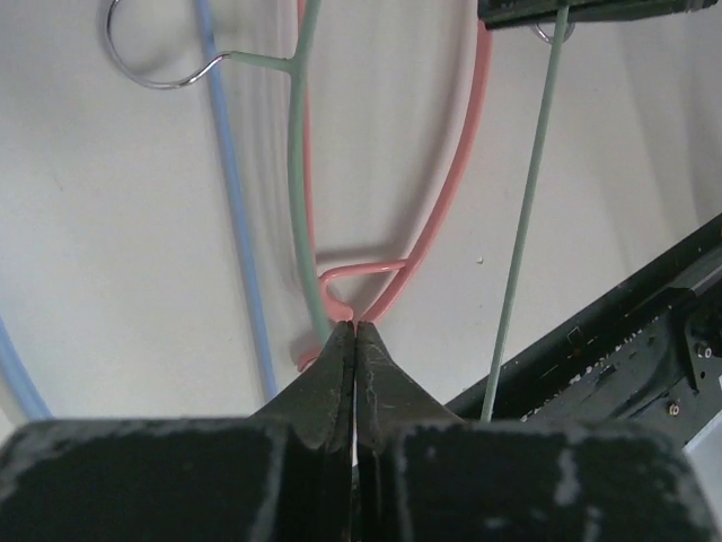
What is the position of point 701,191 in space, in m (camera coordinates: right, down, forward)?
(0.282, -0.066, 0.399)

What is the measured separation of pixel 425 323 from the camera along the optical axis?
285 mm

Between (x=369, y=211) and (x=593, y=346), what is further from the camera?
(x=593, y=346)

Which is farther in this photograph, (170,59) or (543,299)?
(543,299)

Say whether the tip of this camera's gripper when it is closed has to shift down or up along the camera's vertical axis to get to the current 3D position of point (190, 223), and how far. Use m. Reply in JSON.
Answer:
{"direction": "up", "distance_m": 0.040}

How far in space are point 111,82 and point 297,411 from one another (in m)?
0.189

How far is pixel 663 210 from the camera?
0.378 metres

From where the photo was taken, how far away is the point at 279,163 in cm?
24.0

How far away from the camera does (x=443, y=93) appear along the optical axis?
281 mm

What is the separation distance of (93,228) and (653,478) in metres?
0.222

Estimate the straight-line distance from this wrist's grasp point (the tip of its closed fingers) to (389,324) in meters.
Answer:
0.126

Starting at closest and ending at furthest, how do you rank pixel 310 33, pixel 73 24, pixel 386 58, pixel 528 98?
pixel 73 24
pixel 310 33
pixel 386 58
pixel 528 98

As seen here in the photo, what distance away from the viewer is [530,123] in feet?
1.022

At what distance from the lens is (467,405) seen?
1.004ft

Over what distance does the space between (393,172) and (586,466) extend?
24.6cm

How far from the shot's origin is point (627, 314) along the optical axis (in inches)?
15.00

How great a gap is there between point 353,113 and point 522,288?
0.517 feet

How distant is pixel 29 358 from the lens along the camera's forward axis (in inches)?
7.82

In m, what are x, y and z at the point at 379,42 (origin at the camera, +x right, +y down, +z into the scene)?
(0.010, -0.123, 0.260)

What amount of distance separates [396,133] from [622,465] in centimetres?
25.2

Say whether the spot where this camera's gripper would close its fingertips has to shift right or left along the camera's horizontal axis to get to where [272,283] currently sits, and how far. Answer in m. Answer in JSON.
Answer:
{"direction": "left", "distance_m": 0.043}

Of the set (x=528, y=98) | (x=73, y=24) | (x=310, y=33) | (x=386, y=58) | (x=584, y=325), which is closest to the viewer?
(x=73, y=24)

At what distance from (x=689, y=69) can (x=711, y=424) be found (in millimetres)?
297

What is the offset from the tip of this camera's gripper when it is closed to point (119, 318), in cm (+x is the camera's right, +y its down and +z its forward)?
(-10.5, 0.3, 6.3)

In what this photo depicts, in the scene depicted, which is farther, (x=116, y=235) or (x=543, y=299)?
(x=543, y=299)

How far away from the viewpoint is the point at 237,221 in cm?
23.3

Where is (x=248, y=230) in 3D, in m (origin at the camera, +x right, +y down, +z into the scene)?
(-0.054, -0.019, 0.235)
